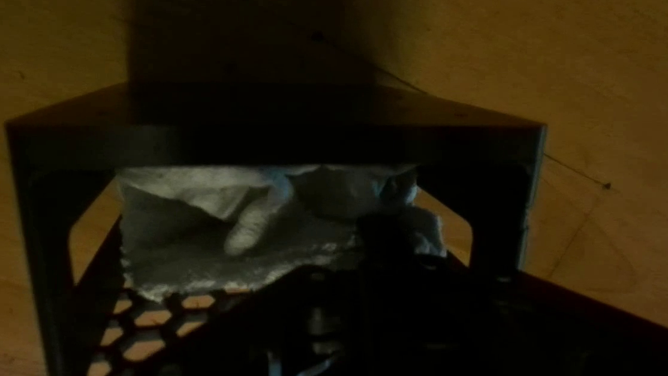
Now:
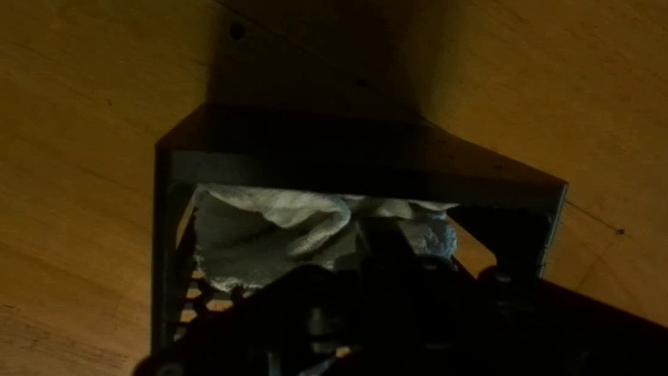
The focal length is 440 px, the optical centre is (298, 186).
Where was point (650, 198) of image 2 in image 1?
[636, 148]
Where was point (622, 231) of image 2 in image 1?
[608, 186]
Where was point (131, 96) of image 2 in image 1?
[46, 67]
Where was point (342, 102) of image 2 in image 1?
[297, 60]
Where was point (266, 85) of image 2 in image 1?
[207, 45]
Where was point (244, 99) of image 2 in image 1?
[182, 62]
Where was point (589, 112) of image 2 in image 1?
[568, 57]
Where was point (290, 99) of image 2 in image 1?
[236, 60]
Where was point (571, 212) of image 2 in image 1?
[554, 168]
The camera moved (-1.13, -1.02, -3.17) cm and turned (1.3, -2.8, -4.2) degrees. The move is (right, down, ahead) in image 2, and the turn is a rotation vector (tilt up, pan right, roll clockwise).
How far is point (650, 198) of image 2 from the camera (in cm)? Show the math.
Match in image 1: (636, 148)
Lens distortion: small
Corrected for the turn = (636, 148) rotated by (-1.3, 2.8, 4.2) degrees = (673, 183)
Shift in x = 673 - 650 = 23 px
Pixels from centre = 673 - 298 = 375 px
Depth = (focal length * move right - pixels from centre * move ahead) / shift = (440 * (-1.13) - 375 * (-3.17)) / 23 = (-497.2 - (-1188.75)) / 23 = 691.55 / 23 = 30.1 cm
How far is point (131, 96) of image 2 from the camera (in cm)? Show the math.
Match in image 1: (46, 67)
Lens distortion: small
Corrected for the turn = (46, 67) rotated by (-1.3, 2.8, 4.2) degrees = (84, 64)
Shift in x = 84 - 131 = -47 px
Pixels from centre = 84 - 298 = -214 px
Depth = (focal length * move right - pixels from centre * move ahead) / shift = (440 * (-1.13) - (-214) * (-3.17)) / (-47) = (-497.2 - 678.38) / (-47) = -1175.58 / (-47) = 25.0 cm
